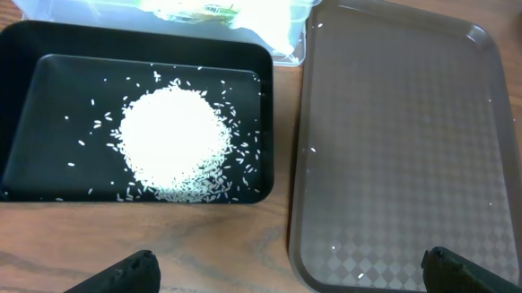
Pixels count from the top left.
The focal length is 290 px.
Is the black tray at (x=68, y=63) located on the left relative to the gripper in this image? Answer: yes
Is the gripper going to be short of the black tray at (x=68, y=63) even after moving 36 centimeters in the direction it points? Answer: no
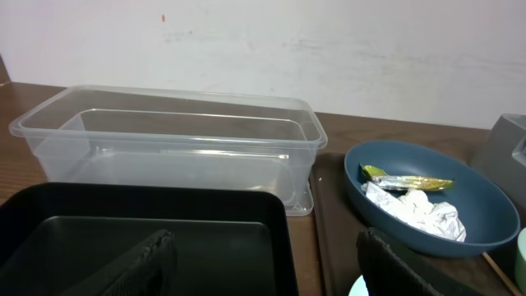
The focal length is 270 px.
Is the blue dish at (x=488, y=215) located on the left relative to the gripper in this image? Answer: no
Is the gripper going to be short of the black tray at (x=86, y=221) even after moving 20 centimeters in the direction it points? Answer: no
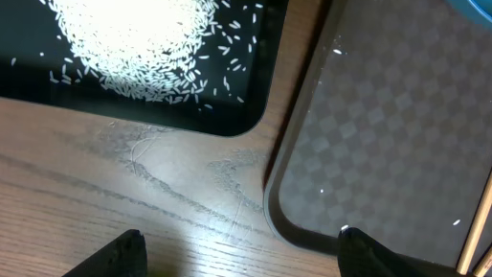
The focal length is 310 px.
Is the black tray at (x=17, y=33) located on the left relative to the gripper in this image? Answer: yes
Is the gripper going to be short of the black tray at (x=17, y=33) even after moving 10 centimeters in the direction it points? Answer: yes
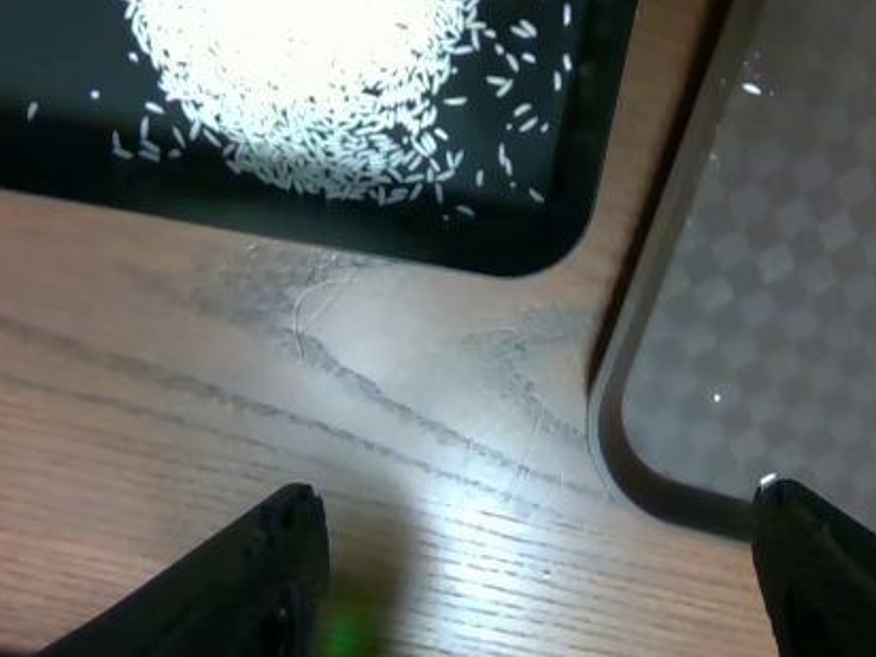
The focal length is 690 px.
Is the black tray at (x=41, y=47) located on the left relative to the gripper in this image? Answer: yes
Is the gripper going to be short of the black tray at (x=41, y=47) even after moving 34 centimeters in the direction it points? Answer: no
